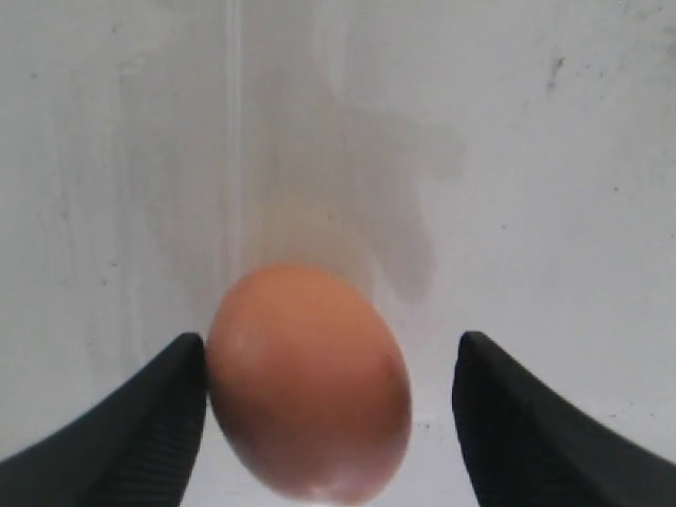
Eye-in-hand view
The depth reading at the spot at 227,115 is 4.5 inches.
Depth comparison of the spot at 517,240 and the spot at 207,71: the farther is the spot at 517,240.
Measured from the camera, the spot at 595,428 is 3.2 inches away.
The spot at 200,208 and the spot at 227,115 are 0.9 inches apart.
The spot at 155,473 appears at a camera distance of 3.5 inches.
